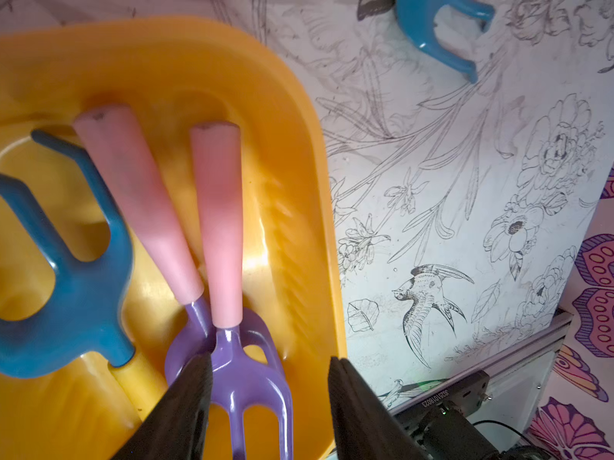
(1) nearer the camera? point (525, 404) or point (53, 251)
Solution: point (53, 251)
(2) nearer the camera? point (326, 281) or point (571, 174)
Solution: point (326, 281)
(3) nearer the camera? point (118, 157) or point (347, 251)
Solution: point (118, 157)
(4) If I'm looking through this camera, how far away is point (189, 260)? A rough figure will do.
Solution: 13 centimetres
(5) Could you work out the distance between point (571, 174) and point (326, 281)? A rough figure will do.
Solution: 37 centimetres
